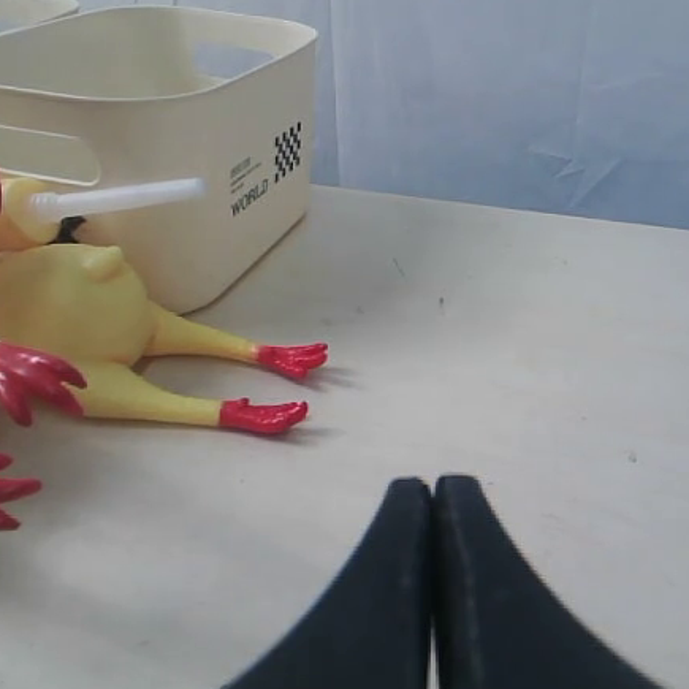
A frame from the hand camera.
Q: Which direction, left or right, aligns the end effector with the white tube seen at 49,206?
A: left
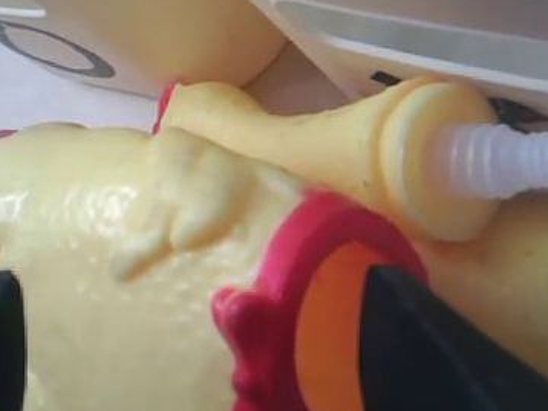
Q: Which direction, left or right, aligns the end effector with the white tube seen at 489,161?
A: right
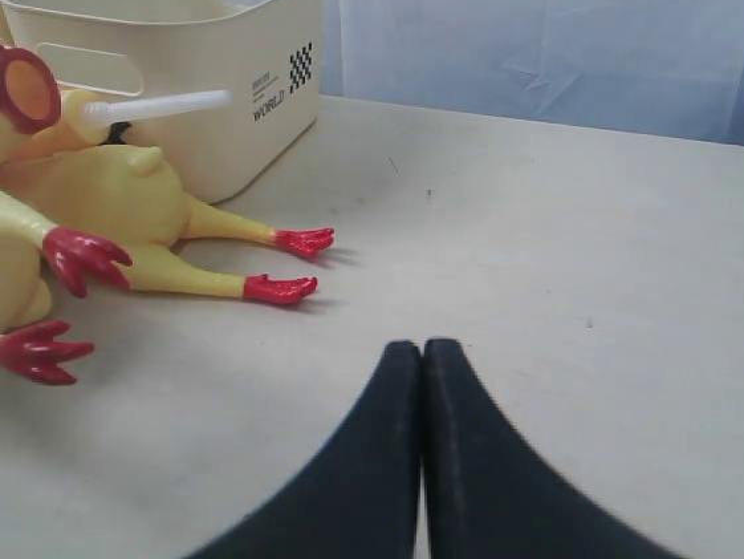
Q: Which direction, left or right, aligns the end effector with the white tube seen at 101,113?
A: left
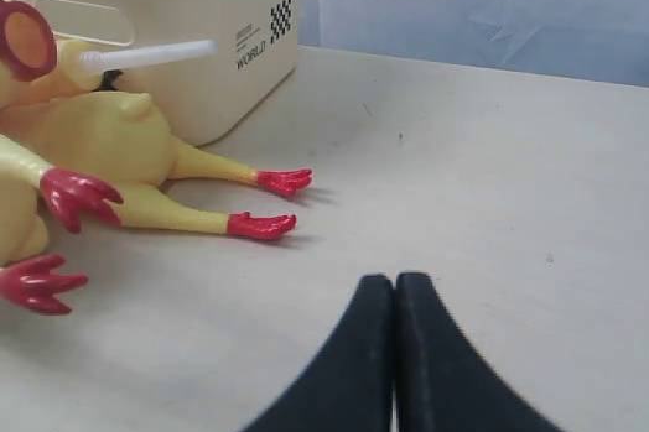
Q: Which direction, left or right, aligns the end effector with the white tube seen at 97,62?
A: left
